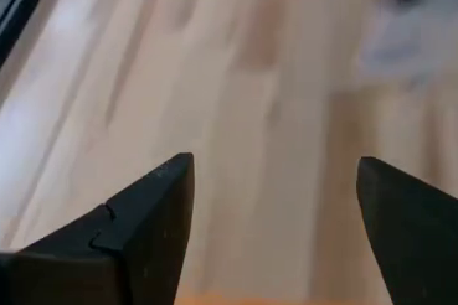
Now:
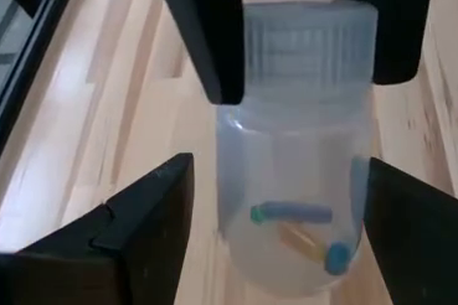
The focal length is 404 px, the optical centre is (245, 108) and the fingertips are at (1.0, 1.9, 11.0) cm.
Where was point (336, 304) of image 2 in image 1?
[317, 255]
